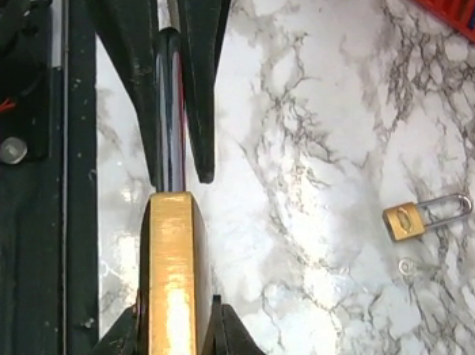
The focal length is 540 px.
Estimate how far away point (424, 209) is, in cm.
46.7
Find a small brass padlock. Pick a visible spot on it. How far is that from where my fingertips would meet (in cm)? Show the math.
Where the fingertips would meet: pixel (181, 318), depth ≈ 14.9 cm
Small brass padlock: pixel (406, 224), depth ≈ 45.6 cm
Forward = object depth - fingertip depth = 45.6 - 14.9 = 30.7 cm
Right of the fingertips ≈ 18.0 cm
Down from the fingertips ≈ -4.0 cm
Distance = sqrt(forward^2 + right^2 + down^2) = sqrt(30.7^2 + 18.0^2 + (-4.0)^2) = 35.8 cm
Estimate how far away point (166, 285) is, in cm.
9.7
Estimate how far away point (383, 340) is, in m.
0.439
